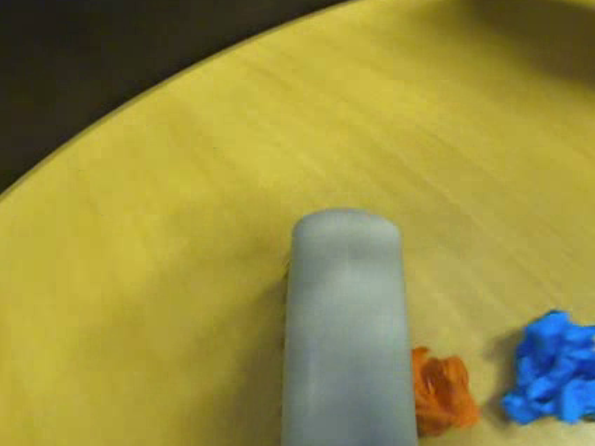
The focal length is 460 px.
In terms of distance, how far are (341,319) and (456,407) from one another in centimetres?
5.5

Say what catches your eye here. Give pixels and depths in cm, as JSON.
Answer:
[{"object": "orange paper wad", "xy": [444, 390], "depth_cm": 13.4}, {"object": "blue wad", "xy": [560, 372], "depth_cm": 12.7}, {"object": "grey plastic broom", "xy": [348, 372], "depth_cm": 11.2}]

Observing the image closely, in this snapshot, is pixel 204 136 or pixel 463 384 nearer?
pixel 463 384

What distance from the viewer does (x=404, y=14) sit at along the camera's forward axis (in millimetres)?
321

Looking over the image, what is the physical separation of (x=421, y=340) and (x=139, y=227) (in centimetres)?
16.1

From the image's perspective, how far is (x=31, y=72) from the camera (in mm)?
267

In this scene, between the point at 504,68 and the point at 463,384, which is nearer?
the point at 463,384

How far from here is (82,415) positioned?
17.5 centimetres

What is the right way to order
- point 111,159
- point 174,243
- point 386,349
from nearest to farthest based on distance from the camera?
point 386,349, point 174,243, point 111,159

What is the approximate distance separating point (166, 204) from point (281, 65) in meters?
0.144

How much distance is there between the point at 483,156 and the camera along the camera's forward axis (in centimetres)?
20.9

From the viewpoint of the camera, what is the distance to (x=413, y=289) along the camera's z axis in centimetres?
17.4

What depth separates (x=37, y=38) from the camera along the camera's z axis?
0.252 metres

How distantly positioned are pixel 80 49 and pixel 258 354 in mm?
276

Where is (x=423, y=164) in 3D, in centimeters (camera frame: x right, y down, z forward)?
(6.0, -3.4, 21.4)

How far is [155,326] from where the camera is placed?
0.634 feet

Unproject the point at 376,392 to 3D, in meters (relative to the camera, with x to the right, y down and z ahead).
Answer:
(0.021, 0.050, 0.108)

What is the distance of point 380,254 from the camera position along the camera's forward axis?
142 millimetres
